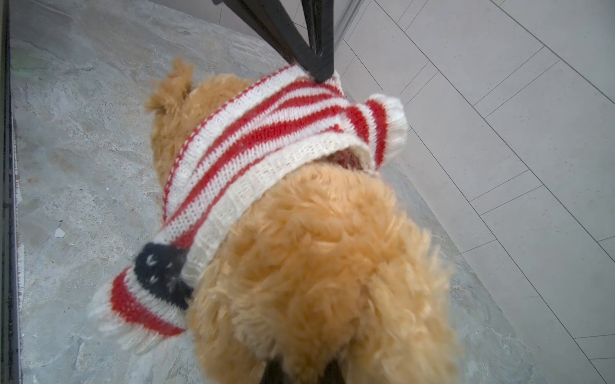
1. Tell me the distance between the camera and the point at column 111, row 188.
23.2 cm
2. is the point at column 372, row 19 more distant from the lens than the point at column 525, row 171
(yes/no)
Yes
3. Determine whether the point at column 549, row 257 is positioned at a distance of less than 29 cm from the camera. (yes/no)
No
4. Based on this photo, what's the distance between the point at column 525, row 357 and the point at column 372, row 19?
89.0 cm
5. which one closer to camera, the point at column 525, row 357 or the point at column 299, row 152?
The point at column 299, row 152
